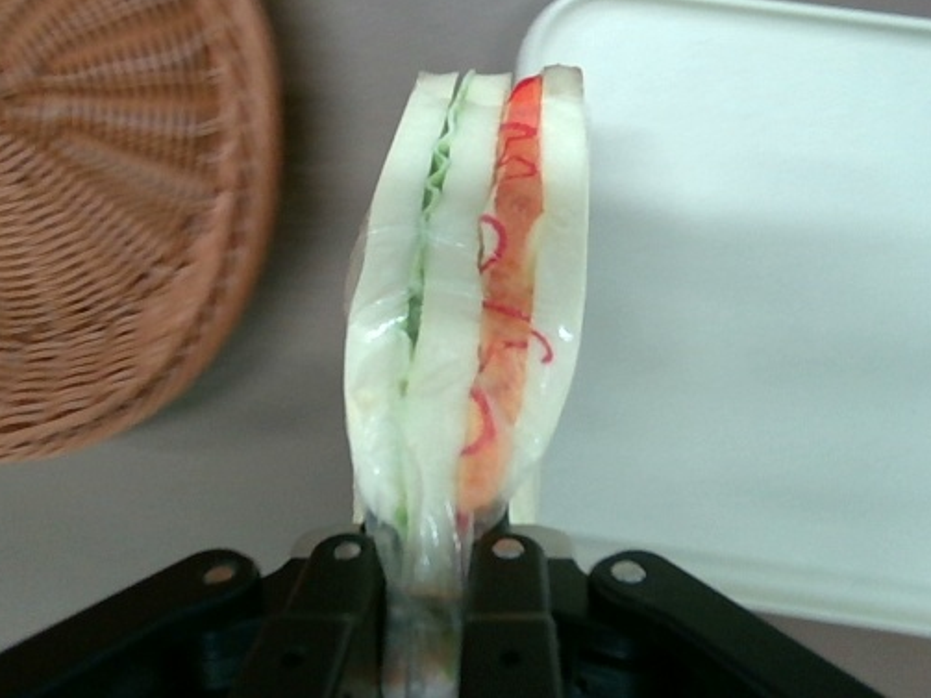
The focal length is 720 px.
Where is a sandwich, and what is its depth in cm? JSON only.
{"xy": [471, 319], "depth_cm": 13.7}
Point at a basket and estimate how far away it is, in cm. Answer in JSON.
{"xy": [63, 124], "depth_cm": 29.8}
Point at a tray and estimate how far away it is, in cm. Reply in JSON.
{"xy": [831, 311], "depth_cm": 30.6}
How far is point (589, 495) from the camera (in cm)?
33.8
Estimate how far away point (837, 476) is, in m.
0.325
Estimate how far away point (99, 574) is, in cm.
37.4
